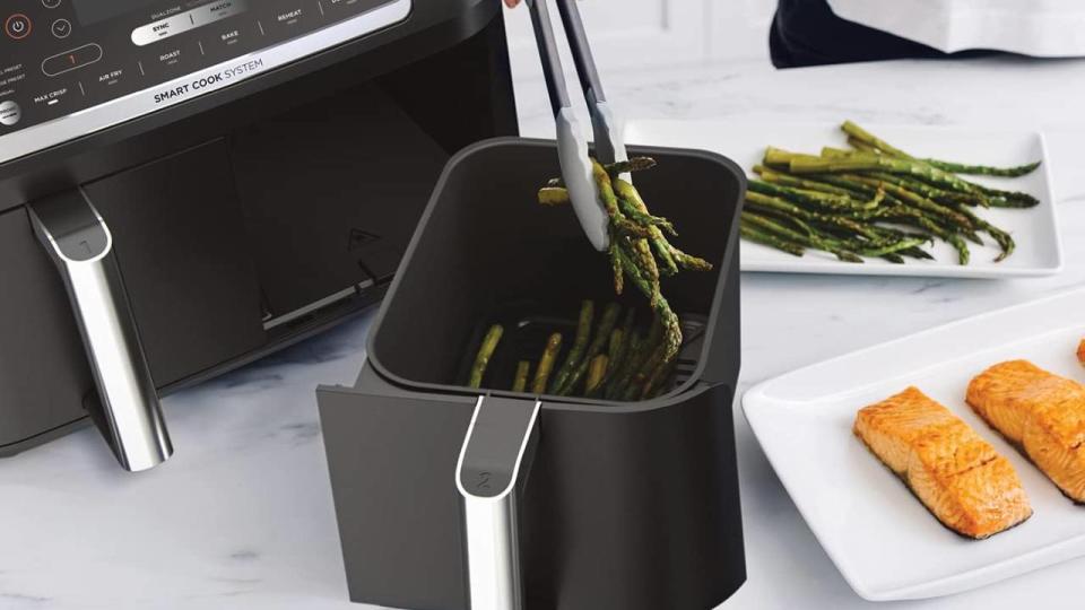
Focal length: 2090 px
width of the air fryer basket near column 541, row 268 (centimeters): 19.8
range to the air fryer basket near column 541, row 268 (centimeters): 118.7
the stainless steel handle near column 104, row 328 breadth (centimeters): 2.6
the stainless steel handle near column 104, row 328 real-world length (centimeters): 14.3
